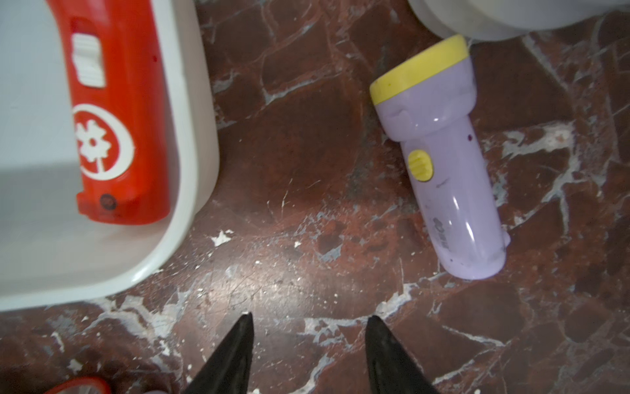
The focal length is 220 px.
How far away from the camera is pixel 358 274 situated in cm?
16.2

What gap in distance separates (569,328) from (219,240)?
0.938 feet

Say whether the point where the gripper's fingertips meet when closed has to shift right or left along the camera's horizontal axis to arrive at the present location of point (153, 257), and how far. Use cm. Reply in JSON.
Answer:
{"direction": "left", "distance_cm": 5.8}

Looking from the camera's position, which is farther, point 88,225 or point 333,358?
point 333,358

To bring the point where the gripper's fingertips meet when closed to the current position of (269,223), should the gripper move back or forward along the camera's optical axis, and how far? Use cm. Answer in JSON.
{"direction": "forward", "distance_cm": 5.6}

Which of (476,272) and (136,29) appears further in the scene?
(476,272)

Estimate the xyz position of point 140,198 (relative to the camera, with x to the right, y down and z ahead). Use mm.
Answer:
(-84, 0, 112)

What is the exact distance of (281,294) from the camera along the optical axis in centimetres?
16.1

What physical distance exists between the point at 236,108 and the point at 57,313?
18.2 centimetres

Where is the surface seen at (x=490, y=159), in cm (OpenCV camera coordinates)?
(12.5, -2.5, 15.2)

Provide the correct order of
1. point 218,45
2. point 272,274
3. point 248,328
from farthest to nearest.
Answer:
point 272,274, point 218,45, point 248,328

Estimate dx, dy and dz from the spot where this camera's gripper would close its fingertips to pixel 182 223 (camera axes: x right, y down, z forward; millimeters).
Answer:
(-46, -42, -14)

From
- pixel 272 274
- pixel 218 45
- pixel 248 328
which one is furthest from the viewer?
pixel 272 274

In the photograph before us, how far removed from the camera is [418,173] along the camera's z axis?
0.406 ft

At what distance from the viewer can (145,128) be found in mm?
106

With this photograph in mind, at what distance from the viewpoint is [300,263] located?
6.20 inches

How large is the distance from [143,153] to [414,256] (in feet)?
0.582

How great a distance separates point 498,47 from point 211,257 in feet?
0.740

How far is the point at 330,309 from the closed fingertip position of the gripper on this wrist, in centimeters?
7.7

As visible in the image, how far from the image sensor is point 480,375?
0.607 ft

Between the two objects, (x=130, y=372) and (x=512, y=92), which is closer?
(x=512, y=92)

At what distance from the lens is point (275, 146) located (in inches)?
5.58

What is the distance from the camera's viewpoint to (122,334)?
160mm

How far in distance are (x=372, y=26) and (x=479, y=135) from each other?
0.316 ft

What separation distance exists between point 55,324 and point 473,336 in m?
0.312

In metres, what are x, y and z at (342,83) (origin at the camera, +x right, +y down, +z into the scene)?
(0.022, -0.066, 0.137)

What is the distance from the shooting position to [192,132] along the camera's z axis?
0.076 metres
